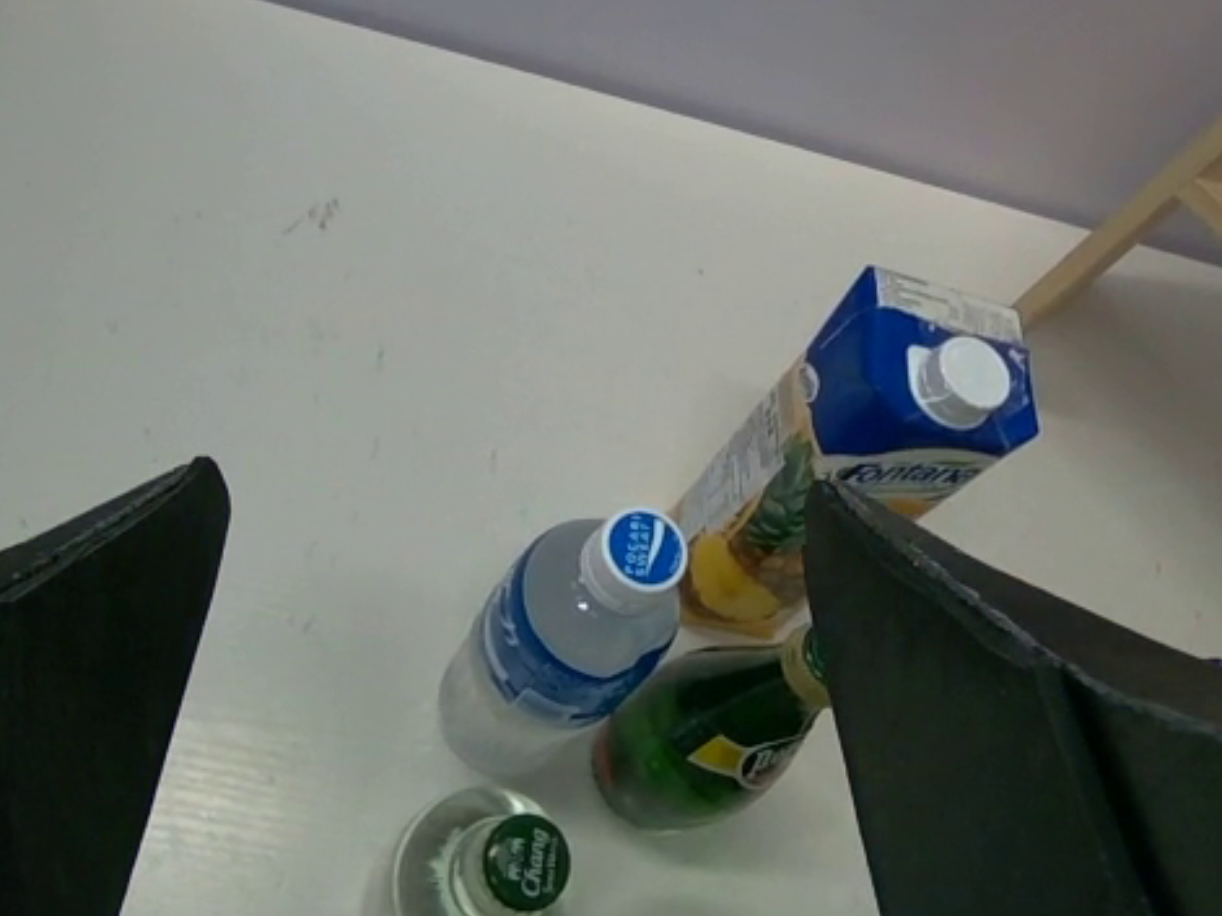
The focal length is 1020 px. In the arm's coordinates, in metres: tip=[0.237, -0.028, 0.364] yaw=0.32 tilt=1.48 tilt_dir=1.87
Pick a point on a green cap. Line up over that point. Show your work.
Green cap: at (530, 862)
Where the gripper would land: (302, 861)
Gap right in the image ≈ 0.056 m
Gap up in the image ≈ -0.020 m
Image right, in the arm's axes = (cos(yaw), sin(yaw)) = (cos(0.32), sin(0.32)) = (0.949, 0.315)
Image up, in the arm's axes = (-sin(yaw), cos(yaw)) = (-0.315, 0.949)
Move = gap right × image right + gap up × image up = 0.056 × (0.949, 0.315) + (-0.020) × (-0.315, 0.949) = (0.059, -0.001) m
Goal = tip + move = (0.237, -0.028) + (0.059, -0.001) = (0.296, -0.029) m
Distance to move = √(0.059² + (-0.001)²) = 0.059 m
Lined up to begin with (within 0.02 m)? 0.059 ≥ 0.02, so no
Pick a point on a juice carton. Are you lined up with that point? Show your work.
Juice carton: at (904, 400)
Where the gripper would land: (302, 861)
Gap right in the image ≈ 0.174 m
Gap up in the image ≈ 0.130 m
Image right, in the arm's axes = (cos(yaw), sin(yaw)) = (cos(0.32), sin(0.32)) = (0.949, 0.315)
Image up, in the arm's axes = (-sin(yaw), cos(yaw)) = (-0.315, 0.949)
Move = gap right × image right + gap up × image up = 0.174 × (0.949, 0.315) + 0.130 × (-0.315, 0.949) = (0.124, 0.178) m
Goal = tip + move = (0.237, -0.028) + (0.124, 0.178) = (0.361, 0.150) m
Distance to move = √(0.124² + 0.178²) = 0.217 m
Lined up (within 0.02 m)? 0.217 ≥ 0.02, so no
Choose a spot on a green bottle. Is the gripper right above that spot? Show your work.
Green bottle: at (706, 733)
Where the gripper would land: (302, 861)
Gap right in the image ≈ 0.139 m
Gap up in the image ≈ 0.038 m
Image right, in the arm's axes = (cos(yaw), sin(yaw)) = (cos(0.32), sin(0.32)) = (0.949, 0.315)
Image up, in the arm's axes = (-sin(yaw), cos(yaw)) = (-0.315, 0.949)
Move = gap right × image right + gap up × image up = 0.139 × (0.949, 0.315) + 0.038 × (-0.315, 0.949) = (0.120, 0.080) m
Goal = tip + move = (0.237, -0.028) + (0.120, 0.080) = (0.357, 0.052) m
Distance to move = √(0.120² + 0.080²) = 0.144 m
Lined up (within 0.02 m)? 0.144 ≥ 0.02, so no
